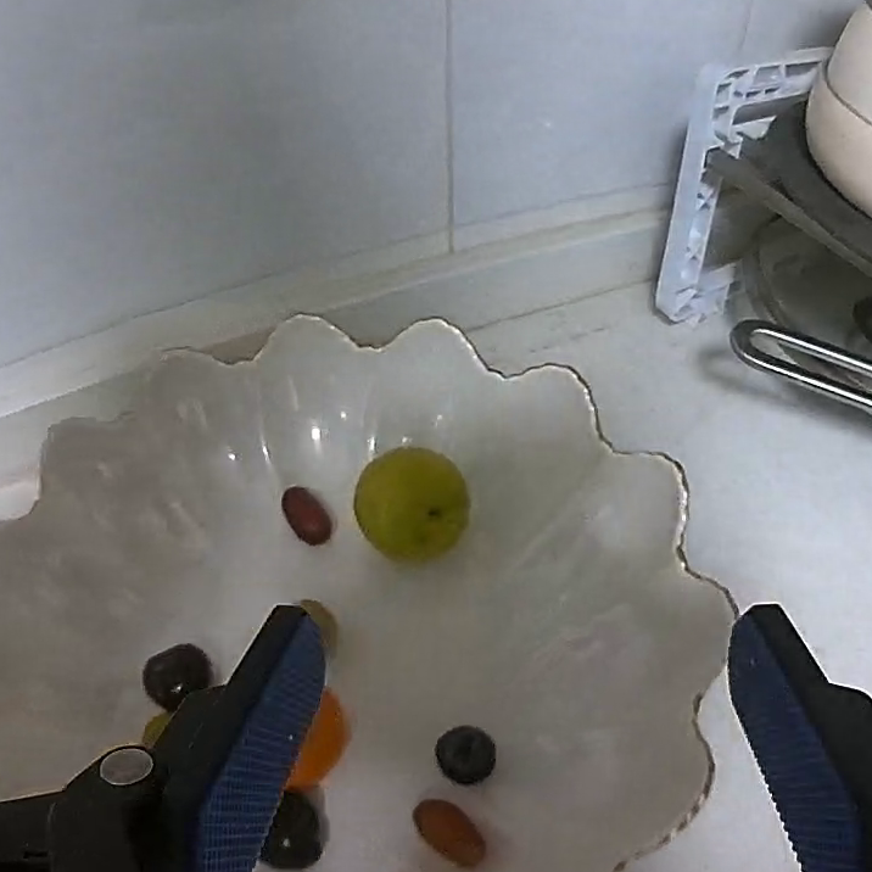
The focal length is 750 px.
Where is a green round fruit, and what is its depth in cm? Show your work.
Pixel: (413, 504)
Edges: (353, 499), (469, 510)
Apparent size = √((469 - 353)² + (510 - 499)²) = 117 px
Actual size ≈ 4.8 cm
Distance from the camera = focal length × actual size / apparent size = 750 × 4.8 / 117 = 30.8 cm
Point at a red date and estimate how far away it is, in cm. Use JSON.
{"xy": [306, 516], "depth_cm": 32.1}
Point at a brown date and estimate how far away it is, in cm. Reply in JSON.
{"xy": [450, 831], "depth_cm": 22.6}
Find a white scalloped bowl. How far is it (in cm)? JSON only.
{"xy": [638, 514], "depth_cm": 28.6}
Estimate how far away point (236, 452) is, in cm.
32.1
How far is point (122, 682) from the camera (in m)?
0.26
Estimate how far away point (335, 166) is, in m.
0.34
